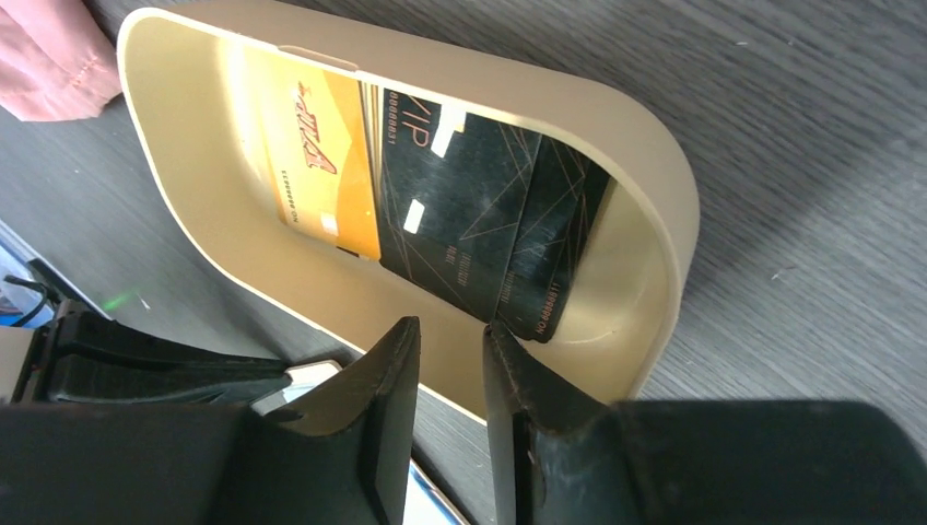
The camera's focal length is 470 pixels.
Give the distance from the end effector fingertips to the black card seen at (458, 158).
Around 2.1 inches.
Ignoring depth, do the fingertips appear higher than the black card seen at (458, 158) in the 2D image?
No.
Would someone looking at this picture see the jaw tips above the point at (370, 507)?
Yes.
